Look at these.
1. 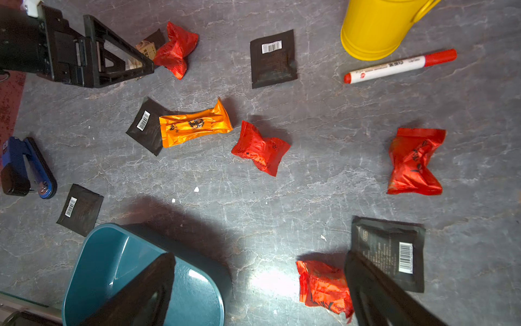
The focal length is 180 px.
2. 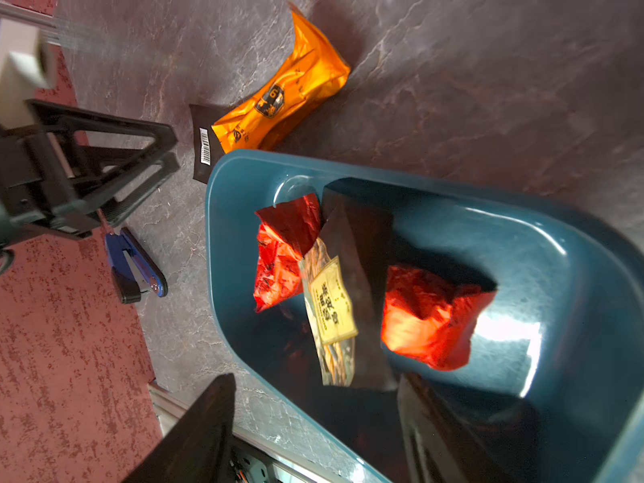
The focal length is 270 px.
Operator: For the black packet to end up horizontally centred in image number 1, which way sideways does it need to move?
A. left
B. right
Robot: A
